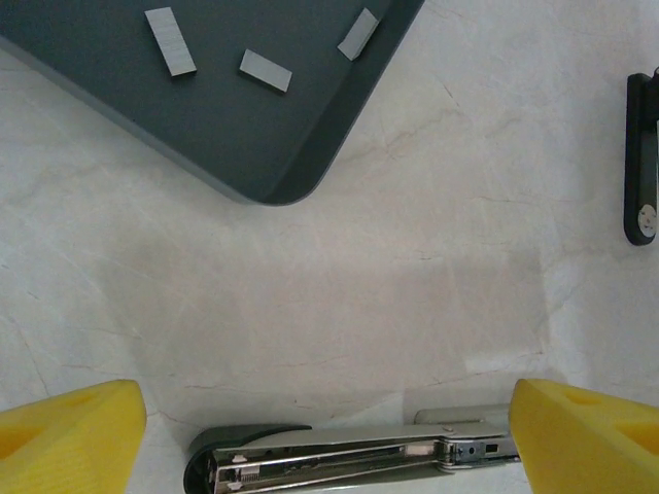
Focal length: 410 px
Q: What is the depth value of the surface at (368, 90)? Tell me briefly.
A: The camera sees the surface at (368, 90) at a depth of 20 cm.
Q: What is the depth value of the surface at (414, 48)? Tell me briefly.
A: The camera sees the surface at (414, 48) at a depth of 26 cm.
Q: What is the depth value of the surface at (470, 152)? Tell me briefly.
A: The camera sees the surface at (470, 152) at a depth of 28 cm.
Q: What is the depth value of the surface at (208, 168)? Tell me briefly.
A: The camera sees the surface at (208, 168) at a depth of 20 cm.
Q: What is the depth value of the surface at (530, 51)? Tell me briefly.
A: The camera sees the surface at (530, 51) at a depth of 31 cm.
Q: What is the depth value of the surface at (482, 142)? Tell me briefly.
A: The camera sees the surface at (482, 142) at a depth of 28 cm.
